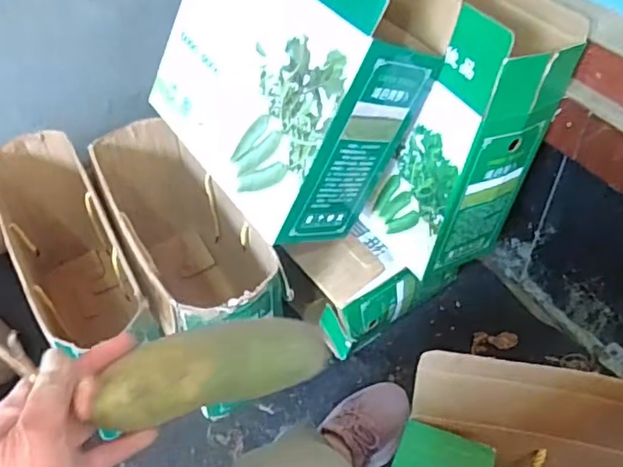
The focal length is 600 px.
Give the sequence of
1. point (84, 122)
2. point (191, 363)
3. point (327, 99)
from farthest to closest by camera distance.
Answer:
point (84, 122) → point (327, 99) → point (191, 363)

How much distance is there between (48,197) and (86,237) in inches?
3.98

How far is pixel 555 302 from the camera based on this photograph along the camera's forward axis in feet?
3.019

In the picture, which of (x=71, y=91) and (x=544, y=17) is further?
(x=71, y=91)

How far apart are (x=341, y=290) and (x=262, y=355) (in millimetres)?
422

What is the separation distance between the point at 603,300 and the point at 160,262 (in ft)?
2.259

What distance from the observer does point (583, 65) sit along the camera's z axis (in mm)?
680

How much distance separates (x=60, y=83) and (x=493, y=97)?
78.8 centimetres

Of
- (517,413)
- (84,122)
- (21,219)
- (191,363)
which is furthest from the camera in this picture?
(84,122)

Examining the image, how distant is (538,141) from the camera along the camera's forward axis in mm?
733

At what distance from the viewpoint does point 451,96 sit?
67.7 cm

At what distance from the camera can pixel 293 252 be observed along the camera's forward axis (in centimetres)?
85.0

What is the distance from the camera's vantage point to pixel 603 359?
2.884ft

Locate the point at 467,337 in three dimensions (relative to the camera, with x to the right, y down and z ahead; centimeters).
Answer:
(25.0, 16.8, 96.8)

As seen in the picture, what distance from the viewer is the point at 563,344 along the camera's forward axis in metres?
0.926

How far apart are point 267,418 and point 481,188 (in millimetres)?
433

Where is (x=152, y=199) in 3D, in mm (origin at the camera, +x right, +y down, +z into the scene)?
(-266, -57, 997)

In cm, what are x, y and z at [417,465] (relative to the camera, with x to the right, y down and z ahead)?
(8.3, 18.1, 46.8)

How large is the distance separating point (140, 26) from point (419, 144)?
613 mm

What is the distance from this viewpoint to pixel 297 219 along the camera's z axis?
2.333 ft

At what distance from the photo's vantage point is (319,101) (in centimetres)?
64.0

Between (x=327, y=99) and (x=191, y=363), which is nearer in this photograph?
(x=191, y=363)
